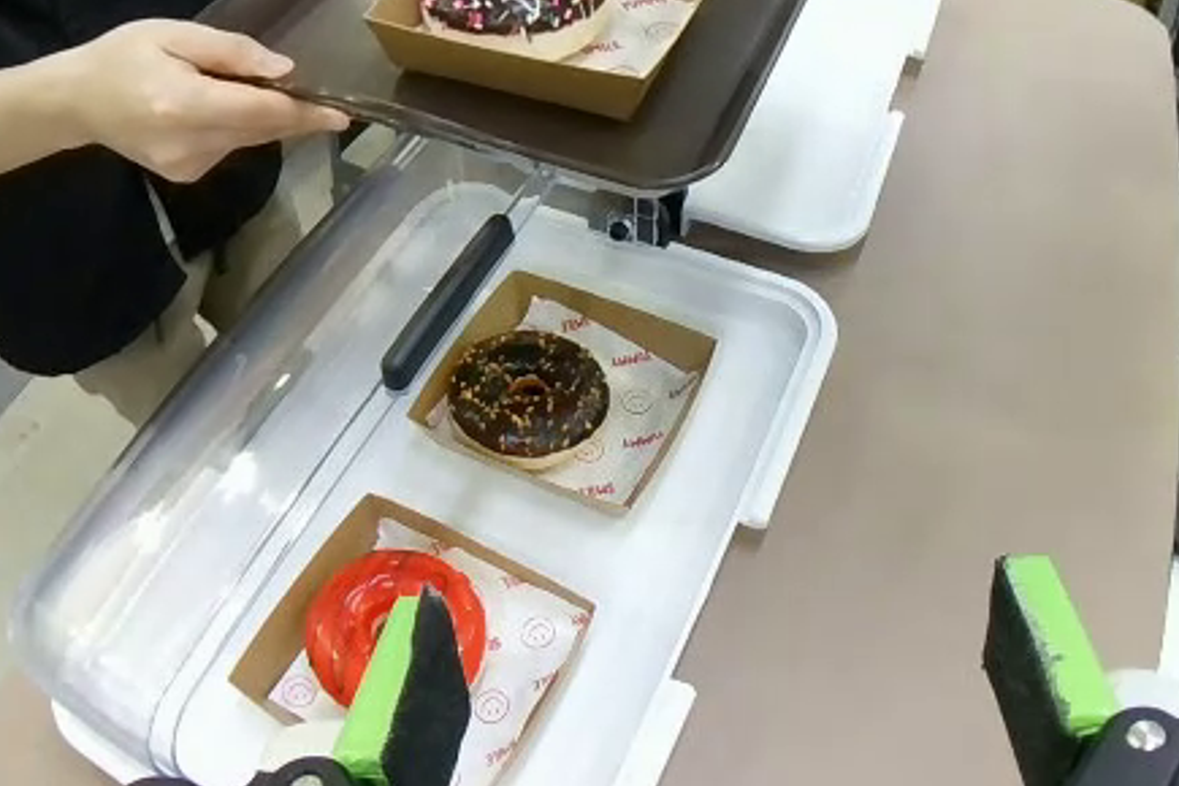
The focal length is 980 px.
Q: If the arm adds an item to the left end of the row formed by the red-glazed donut @ (345, 619) and the chocolate sprinkled donut @ (532, 399), which one does it go next to, the red-glazed donut @ (345, 619) or the chocolate sprinkled donut @ (532, 399)? Format: JSON
A: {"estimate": "the red-glazed donut"}
Q: In the camera image, which way does the gripper travel when it goes straight from the red-glazed donut @ (345, 619) over to the chocolate sprinkled donut @ (532, 399): right or left? Format: JSON
A: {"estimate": "right"}
